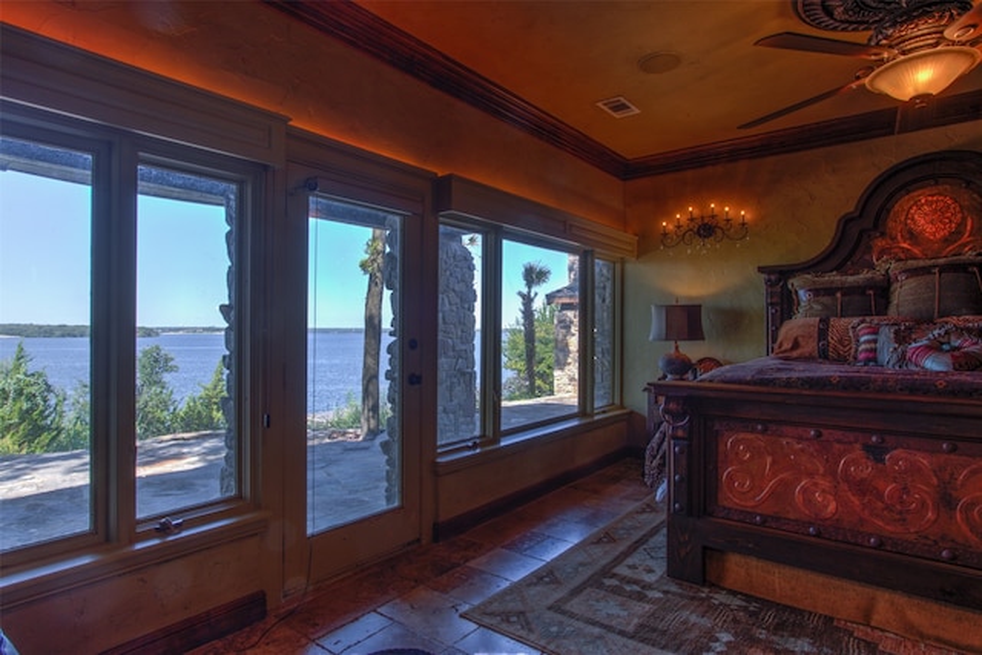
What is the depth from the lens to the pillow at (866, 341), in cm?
323.6
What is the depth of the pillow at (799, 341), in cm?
366.1
